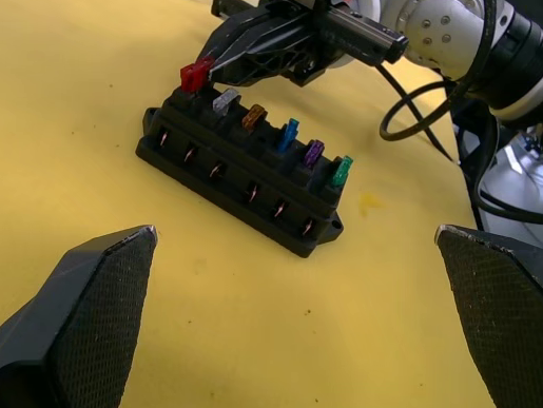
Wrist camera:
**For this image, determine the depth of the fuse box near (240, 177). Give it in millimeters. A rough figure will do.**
about 187 millimetres

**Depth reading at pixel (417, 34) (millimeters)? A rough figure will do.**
about 280 millimetres

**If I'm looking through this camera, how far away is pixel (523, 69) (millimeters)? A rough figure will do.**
about 280 millimetres

